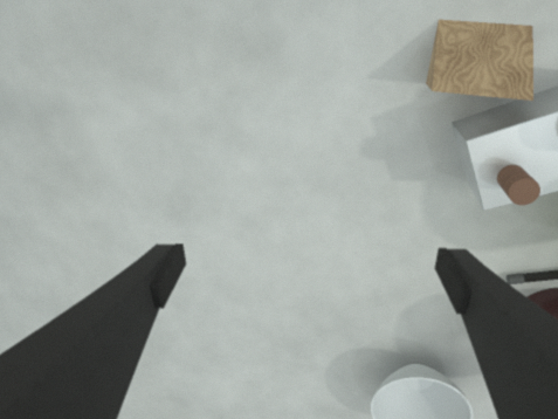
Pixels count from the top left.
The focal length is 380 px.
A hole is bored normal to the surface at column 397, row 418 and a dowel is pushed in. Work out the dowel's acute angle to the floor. approximately 31°
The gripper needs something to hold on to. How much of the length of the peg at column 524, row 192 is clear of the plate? approximately 24mm
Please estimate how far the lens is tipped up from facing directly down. approximately 28°
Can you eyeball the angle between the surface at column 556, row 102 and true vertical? approximately 0°
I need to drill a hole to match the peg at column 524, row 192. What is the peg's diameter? approximately 15mm
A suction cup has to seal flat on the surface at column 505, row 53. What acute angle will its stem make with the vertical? approximately 44°
